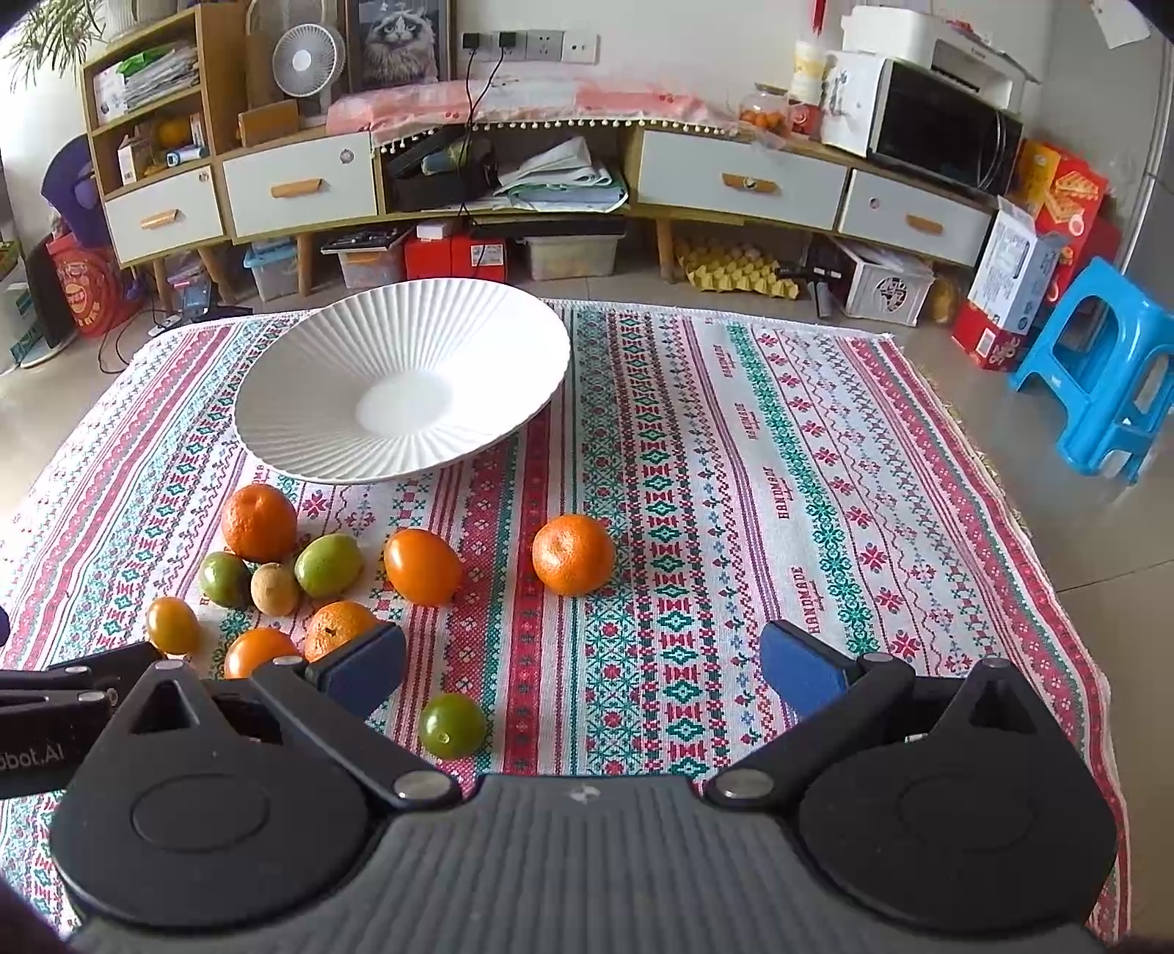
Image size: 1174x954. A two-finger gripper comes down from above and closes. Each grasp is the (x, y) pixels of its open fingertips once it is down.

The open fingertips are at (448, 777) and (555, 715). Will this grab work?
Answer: No

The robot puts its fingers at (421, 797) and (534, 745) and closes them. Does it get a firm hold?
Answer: No

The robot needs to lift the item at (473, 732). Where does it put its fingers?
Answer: [[401, 759], [508, 704]]

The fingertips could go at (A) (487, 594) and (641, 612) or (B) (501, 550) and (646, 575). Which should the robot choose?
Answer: B

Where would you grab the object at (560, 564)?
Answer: [[510, 565], [635, 571]]

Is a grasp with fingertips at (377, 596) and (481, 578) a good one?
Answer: Yes

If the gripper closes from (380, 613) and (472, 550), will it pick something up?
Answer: Yes

